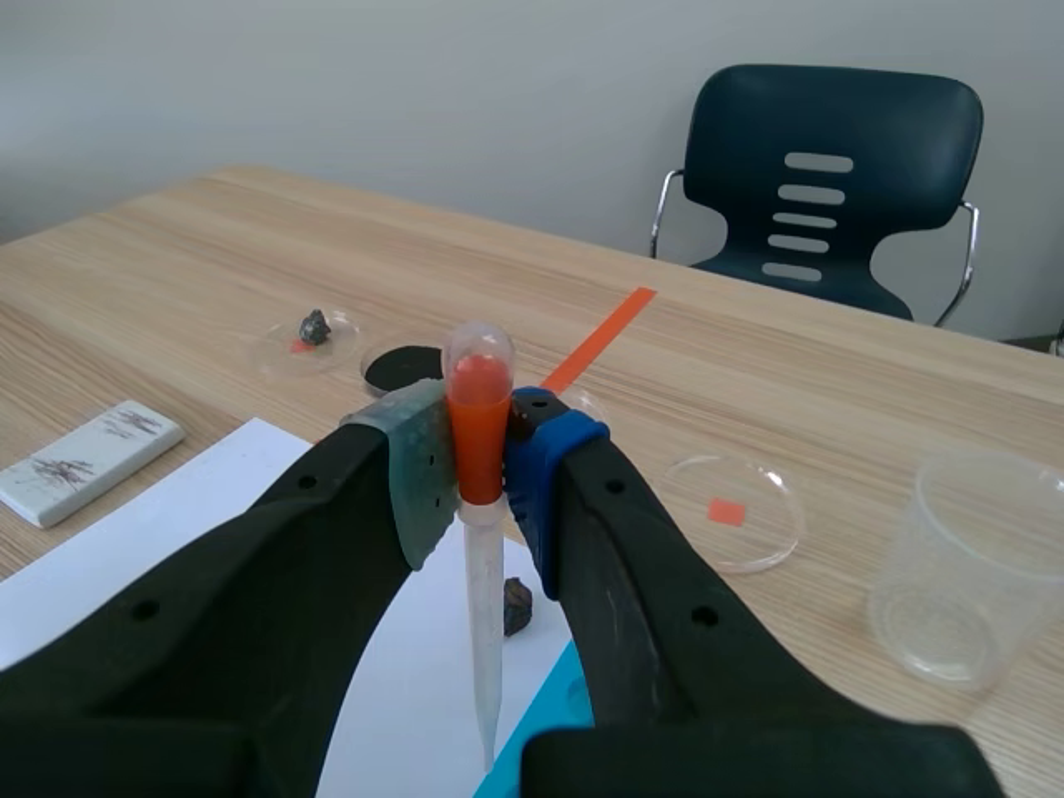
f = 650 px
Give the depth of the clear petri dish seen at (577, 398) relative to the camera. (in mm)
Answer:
The clear petri dish seen at (577, 398) sits about 495 mm away.
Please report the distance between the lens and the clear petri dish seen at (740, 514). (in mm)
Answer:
Looks like 402 mm.
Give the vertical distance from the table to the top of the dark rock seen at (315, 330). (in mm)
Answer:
Its top is 20 mm up.
